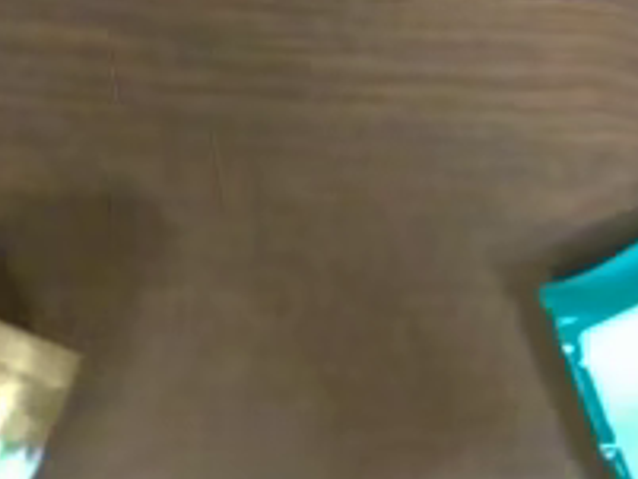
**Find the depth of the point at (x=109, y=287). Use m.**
0.299

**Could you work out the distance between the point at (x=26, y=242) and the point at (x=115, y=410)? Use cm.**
5.4

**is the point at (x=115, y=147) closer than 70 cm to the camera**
yes

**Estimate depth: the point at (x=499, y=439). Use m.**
0.332

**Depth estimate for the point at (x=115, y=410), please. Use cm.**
29.7

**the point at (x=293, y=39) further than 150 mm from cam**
yes

